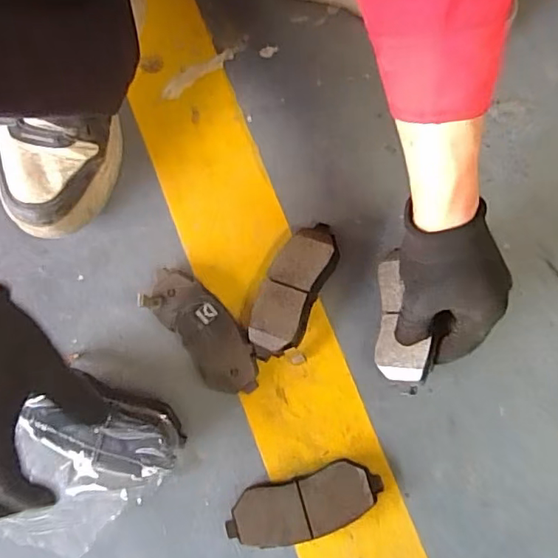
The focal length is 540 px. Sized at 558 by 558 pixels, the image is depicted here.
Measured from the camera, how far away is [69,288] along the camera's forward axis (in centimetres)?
49.5

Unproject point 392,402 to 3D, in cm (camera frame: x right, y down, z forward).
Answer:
(9.9, 10.8, 47.6)

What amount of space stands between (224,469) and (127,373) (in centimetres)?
11.8

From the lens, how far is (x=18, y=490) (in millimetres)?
355

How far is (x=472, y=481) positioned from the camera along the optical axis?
0.465m

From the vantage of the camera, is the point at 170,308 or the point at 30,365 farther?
the point at 170,308

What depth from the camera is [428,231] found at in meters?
0.369

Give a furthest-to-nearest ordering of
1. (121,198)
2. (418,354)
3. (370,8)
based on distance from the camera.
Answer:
(121,198), (418,354), (370,8)

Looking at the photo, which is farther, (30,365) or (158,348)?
(158,348)

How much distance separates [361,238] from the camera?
50.8 centimetres

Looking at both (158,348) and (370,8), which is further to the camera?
(158,348)

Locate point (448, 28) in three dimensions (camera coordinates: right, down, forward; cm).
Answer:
(9.7, -14.4, 31.2)

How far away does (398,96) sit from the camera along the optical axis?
13.83 inches

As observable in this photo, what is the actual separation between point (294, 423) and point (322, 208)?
19.9 cm

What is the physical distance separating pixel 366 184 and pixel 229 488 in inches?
11.84

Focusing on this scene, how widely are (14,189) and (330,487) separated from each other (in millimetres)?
365

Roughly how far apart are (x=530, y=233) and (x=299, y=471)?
0.990 feet

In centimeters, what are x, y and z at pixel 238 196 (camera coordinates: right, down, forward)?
(-3.8, -7.7, 51.2)

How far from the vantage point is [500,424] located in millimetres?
474

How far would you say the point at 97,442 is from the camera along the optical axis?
16.93 inches

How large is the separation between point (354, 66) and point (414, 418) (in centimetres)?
34.0

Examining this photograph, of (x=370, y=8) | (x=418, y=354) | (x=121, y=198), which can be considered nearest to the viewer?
(x=370, y=8)

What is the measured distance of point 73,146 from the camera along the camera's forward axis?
1.526ft
